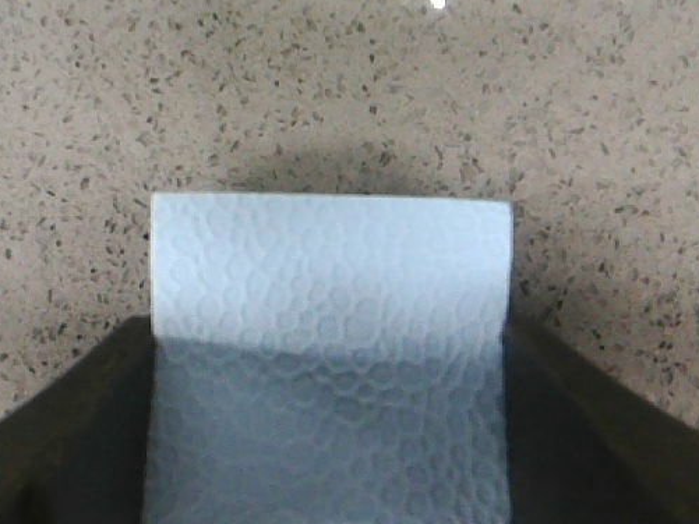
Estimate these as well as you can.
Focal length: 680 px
[request] The spot at (575, 9) and the spot at (209, 264): which is further from the camera?
[reply] the spot at (575, 9)
[request] Which is the more distant of the spot at (385, 78) and the spot at (260, 291)?
[reply] the spot at (385, 78)
[request] How far is the spot at (511, 365) away from the spot at (389, 364)?
[reply] 1.8 centimetres
[request] Need depth of the spot at (322, 507) from the camera.
[reply] 10.6 centimetres
[request] From the camera's point of view, is the spot at (511, 365) more than 5 centimetres away? Reply YES or NO.
[reply] YES
[request] What's the z-distance of the spot at (389, 364) from the camera?
[reply] 10.9 centimetres
